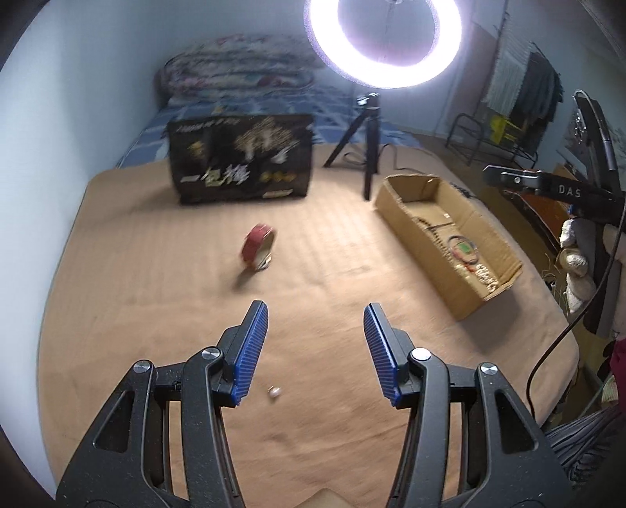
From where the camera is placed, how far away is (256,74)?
2.814 feet

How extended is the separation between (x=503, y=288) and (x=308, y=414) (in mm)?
293

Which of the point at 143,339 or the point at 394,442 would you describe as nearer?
the point at 394,442

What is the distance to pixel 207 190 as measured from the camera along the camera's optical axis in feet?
1.194

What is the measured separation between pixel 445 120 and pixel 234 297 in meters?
2.434

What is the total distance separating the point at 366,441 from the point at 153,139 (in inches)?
34.90

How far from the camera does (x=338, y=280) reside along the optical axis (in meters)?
0.314

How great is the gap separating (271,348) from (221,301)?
0.275 feet

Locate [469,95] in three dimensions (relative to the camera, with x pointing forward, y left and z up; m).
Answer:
(1.625, -1.515, 1.475)

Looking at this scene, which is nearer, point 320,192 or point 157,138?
point 320,192

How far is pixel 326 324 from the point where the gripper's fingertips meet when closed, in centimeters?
15.0

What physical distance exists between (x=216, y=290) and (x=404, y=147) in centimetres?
68.2

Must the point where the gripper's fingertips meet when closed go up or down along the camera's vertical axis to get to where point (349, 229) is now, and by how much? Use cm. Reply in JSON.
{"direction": "up", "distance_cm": 6.3}

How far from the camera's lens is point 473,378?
59 millimetres

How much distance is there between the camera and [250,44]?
0.724 meters

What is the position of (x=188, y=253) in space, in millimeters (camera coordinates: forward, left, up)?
(307, 176, -10)

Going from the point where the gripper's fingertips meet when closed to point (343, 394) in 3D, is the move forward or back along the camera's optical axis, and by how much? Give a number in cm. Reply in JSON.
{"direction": "forward", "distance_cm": 8.5}

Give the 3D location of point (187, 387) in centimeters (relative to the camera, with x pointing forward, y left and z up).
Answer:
(5.6, 3.8, -4.2)

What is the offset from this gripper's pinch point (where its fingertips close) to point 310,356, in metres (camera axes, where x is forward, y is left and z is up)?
(0.110, 0.003, -0.084)

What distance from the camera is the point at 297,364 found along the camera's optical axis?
9.18 inches

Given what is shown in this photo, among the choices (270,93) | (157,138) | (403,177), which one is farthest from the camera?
(270,93)

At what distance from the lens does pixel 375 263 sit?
0.341m

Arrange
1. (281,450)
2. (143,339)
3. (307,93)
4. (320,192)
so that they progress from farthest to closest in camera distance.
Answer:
(307,93), (320,192), (143,339), (281,450)

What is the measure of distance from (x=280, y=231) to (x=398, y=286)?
0.190 meters

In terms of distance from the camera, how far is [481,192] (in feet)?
4.351

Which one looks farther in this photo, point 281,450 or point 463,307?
point 463,307

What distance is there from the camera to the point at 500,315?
0.299 meters
